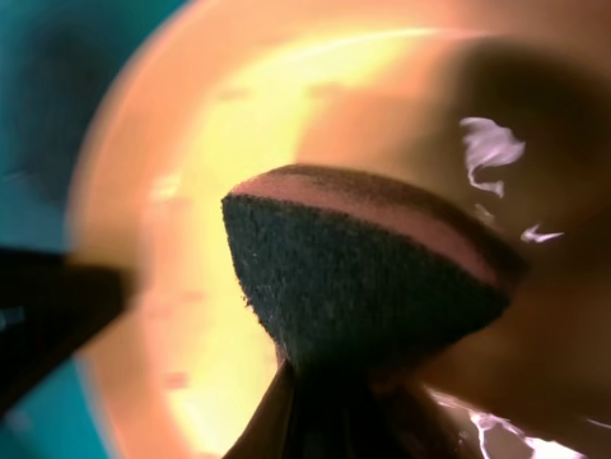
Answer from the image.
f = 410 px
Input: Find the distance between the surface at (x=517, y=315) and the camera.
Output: 8.7 centimeters
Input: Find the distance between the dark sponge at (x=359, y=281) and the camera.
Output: 7.1 centimeters
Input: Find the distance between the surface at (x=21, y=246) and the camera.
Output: 18.1 centimeters
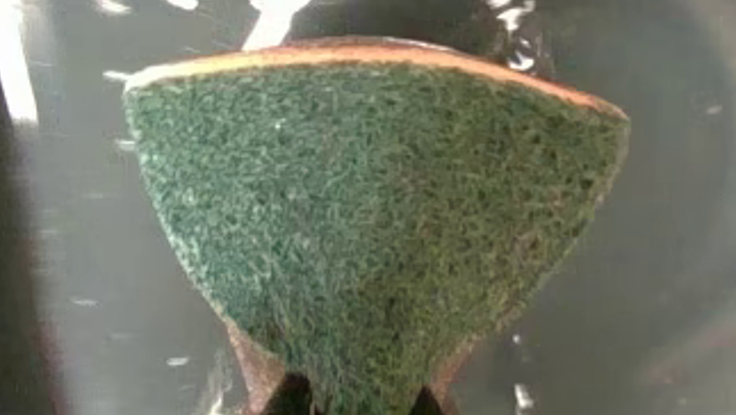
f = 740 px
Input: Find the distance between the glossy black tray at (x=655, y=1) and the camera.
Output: 14.1 centimeters
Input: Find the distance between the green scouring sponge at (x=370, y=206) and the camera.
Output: 7.9 centimeters
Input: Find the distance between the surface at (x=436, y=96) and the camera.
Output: 7.8 centimeters
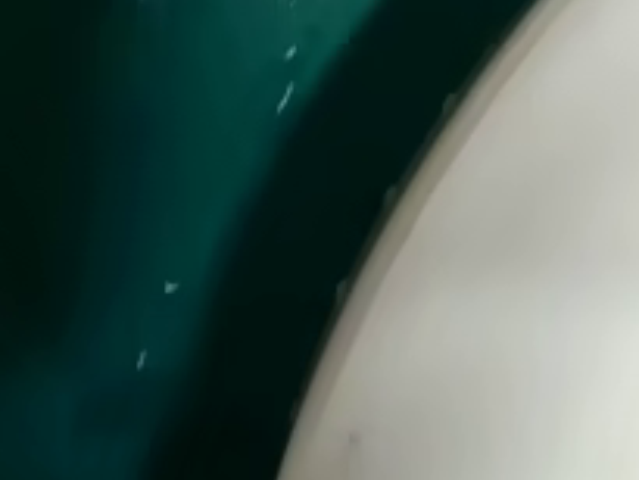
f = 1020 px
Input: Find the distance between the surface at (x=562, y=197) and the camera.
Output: 9.4 centimeters
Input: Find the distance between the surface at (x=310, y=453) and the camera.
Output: 9.6 centimeters
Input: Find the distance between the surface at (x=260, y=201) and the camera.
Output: 8.9 centimeters
